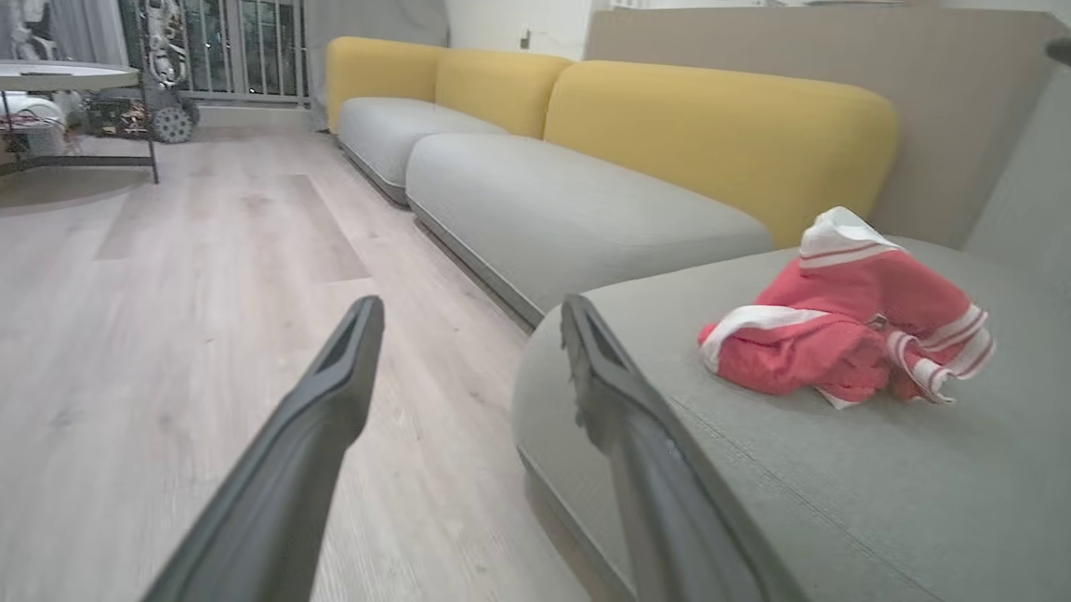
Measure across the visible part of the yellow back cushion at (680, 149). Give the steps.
Actual size ≈ 113.8 cm
Edges: (545, 134), (887, 174)
Size in the image = √((887 - 545)² + (174 - 134)²) = 344 px
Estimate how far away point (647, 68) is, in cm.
151.4
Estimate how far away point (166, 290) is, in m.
1.14
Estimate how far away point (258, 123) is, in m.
3.26
